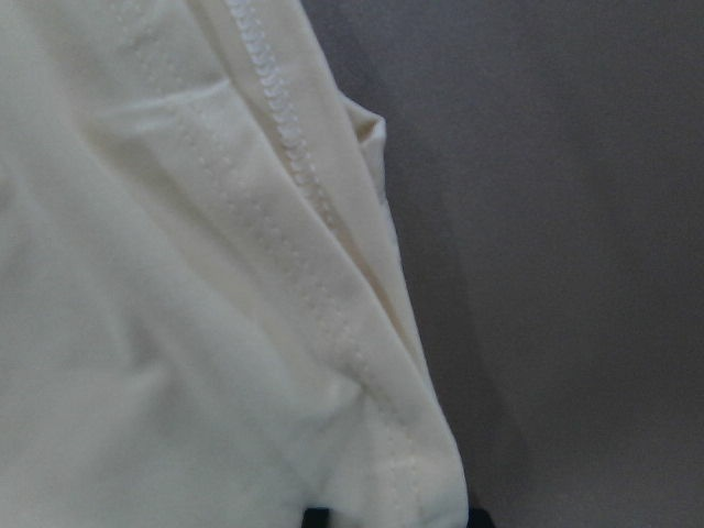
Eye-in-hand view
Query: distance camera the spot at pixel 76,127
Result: 135 mm
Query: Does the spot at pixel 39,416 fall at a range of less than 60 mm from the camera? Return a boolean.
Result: false
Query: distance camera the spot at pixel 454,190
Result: 145 mm
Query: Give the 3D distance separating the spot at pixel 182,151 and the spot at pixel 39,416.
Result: 84 mm
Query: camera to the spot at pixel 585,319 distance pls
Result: 146 mm
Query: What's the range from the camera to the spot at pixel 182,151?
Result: 133 mm
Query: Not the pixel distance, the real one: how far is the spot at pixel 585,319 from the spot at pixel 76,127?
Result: 150 mm
